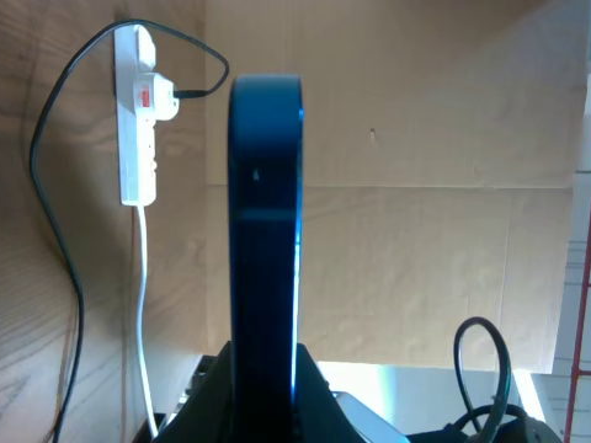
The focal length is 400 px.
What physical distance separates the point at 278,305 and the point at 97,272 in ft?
1.33

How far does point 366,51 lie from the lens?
0.85m

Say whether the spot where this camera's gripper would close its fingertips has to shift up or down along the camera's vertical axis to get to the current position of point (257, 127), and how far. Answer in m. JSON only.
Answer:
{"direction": "up", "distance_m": 0.047}

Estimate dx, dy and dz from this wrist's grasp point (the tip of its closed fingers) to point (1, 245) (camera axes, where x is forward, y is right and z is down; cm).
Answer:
(17.6, -20.3, -1.7)

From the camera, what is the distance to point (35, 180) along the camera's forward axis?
0.30 m

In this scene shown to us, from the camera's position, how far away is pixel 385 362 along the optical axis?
944 mm

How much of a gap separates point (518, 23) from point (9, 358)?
0.99m

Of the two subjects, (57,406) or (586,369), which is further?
(586,369)

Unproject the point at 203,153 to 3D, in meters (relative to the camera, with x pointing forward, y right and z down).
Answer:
(0.873, -0.203, -0.151)

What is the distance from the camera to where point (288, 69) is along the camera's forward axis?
86.1cm

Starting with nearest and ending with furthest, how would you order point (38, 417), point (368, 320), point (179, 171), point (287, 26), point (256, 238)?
point (256, 238), point (38, 417), point (179, 171), point (287, 26), point (368, 320)

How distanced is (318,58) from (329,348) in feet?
2.15

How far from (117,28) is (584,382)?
4.38m

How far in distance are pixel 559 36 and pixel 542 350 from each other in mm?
667

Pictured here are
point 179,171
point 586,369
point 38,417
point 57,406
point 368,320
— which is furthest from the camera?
point 586,369

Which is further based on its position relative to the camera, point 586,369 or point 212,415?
point 586,369

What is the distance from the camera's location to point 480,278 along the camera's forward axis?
0.91 meters

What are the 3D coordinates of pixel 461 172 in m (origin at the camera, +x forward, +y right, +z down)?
(0.878, 0.353, -0.104)

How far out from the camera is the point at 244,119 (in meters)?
0.06

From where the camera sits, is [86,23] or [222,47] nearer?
[86,23]

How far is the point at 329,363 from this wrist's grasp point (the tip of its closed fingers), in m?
0.91

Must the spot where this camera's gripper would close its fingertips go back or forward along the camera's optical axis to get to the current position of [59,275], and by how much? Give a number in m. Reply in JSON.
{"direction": "forward", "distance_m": 0.248}

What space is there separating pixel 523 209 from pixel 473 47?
357 millimetres

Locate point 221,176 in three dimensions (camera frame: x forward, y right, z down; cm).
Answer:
(90.1, -17.0, -10.2)

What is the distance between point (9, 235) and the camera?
278 millimetres

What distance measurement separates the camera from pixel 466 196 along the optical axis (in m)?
0.89

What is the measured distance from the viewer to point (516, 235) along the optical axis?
0.89 metres
